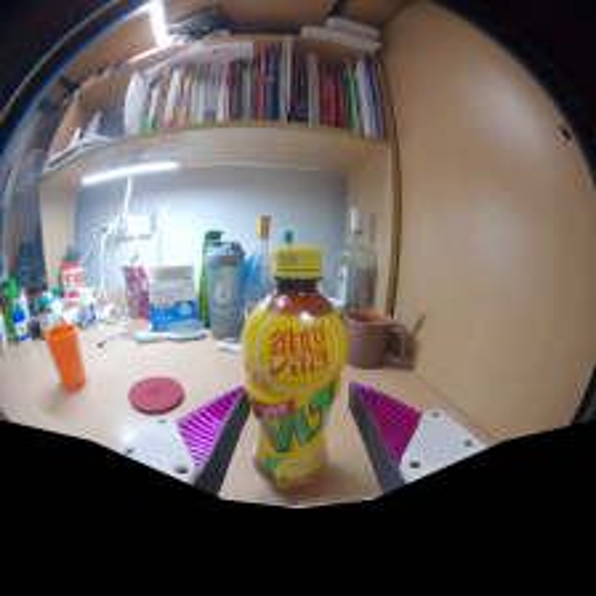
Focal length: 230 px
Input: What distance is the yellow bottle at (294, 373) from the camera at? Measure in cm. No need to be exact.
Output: The depth is 11 centimeters.
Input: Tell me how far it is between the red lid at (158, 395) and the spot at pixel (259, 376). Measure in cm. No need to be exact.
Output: They're about 26 centimeters apart.
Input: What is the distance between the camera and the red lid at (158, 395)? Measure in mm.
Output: About 265 millimeters from the camera.
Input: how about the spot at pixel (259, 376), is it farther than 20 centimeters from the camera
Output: nope
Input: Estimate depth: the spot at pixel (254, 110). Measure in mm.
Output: Maybe 377 millimeters.
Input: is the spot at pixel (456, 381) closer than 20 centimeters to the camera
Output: nope
